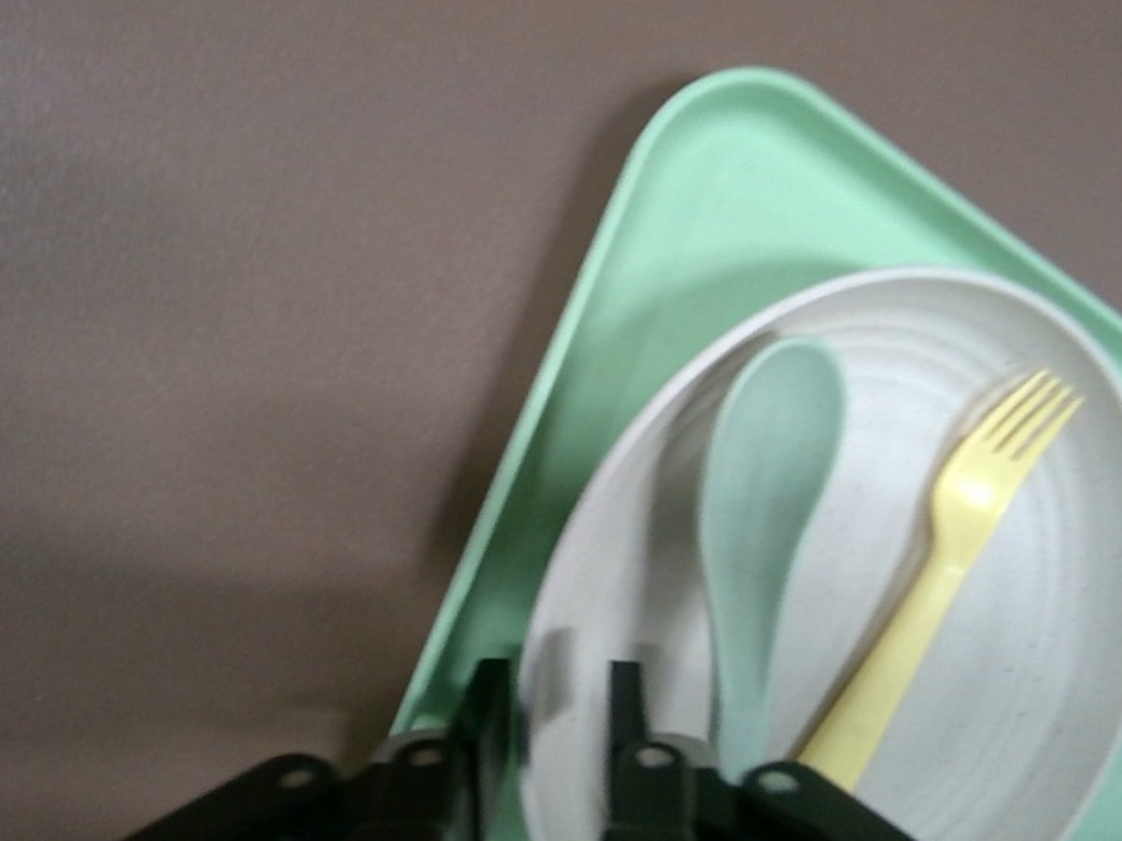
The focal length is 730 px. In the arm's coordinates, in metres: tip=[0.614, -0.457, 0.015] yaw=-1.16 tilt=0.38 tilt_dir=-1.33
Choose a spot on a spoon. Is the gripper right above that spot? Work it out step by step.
Spoon: pixel (776, 435)
Spot straight below the gripper: (559, 732)
Error right in the image ≈ 0.045 m
Error up in the image ≈ 0.066 m
Image right, in the arm's axes = (cos(yaw), sin(yaw)) = (cos(-1.16), sin(-1.16)) = (0.399, -0.917)
Image up, in the arm's axes = (-sin(yaw), cos(yaw)) = (0.917, 0.399)
Move = error right × image right + error up × image up = 0.045 × (0.399, -0.917) + 0.066 × (0.917, 0.399) = (0.078, -0.015) m
Target = tip + move = (0.614, -0.457) + (0.078, -0.015) = (0.692, -0.472) m
Distance to move = √(0.078² + (-0.015)²) = 0.079 m
Lined up (within 0.02 m)? 0.079 ≥ 0.02, so no
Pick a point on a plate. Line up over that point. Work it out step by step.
Plate: pixel (997, 748)
Spot straight below the gripper: (559, 732)
Error right in the image ≈ 0.141 m
Error up in the image ≈ -0.039 m
Image right, in the arm's axes = (cos(yaw), sin(yaw)) = (cos(-1.16), sin(-1.16)) = (0.399, -0.917)
Image up, in the arm's axes = (-sin(yaw), cos(yaw)) = (0.917, 0.399)
Move = error right × image right + error up × image up = 0.141 × (0.399, -0.917) + (-0.039) × (0.917, 0.399) = (0.020, -0.145) m
Target = tip + move = (0.614, -0.457) + (0.020, -0.145) = (0.634, -0.602) m
Distance to move = √(0.020² + (-0.145)²) = 0.146 m
Lined up to begin with (within 0.02 m)? 0.146 ≥ 0.02, so no
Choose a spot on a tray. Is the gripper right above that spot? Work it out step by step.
Tray: pixel (755, 191)
Spot straight below the gripper: (559, 732)
Error right in the image ≈ 0.055 m
Error up in the image ≈ 0.122 m
Image right, in the arm's axes = (cos(yaw), sin(yaw)) = (cos(-1.16), sin(-1.16)) = (0.399, -0.917)
Image up, in the arm's axes = (-sin(yaw), cos(yaw)) = (0.917, 0.399)
Move = error right × image right + error up × image up = 0.055 × (0.399, -0.917) + 0.122 × (0.917, 0.399) = (0.134, -0.002) m
Target = tip + move = (0.614, -0.457) + (0.134, -0.002) = (0.748, -0.459) m
Distance to move = √(0.134² + (-0.002)²) = 0.134 m
Lined up (within 0.02 m)? 0.134 ≥ 0.02, so no
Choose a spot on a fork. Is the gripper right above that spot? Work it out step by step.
Fork: pixel (984, 469)
Spot straight below the gripper: (559, 732)
Error right in the image ≈ 0.119 m
Error up in the image ≈ 0.052 m
Image right, in the arm's axes = (cos(yaw), sin(yaw)) = (cos(-1.16), sin(-1.16)) = (0.399, -0.917)
Image up, in the arm's axes = (-sin(yaw), cos(yaw)) = (0.917, 0.399)
Move = error right × image right + error up × image up = 0.119 × (0.399, -0.917) + 0.052 × (0.917, 0.399) = (0.095, -0.088) m
Target = tip + move = (0.614, -0.457) + (0.095, -0.088) = (0.709, -0.545) m
Distance to move = √(0.095² + (-0.088)²) = 0.129 m
Lined up (within 0.02 m)? 0.129 ≥ 0.02, so no
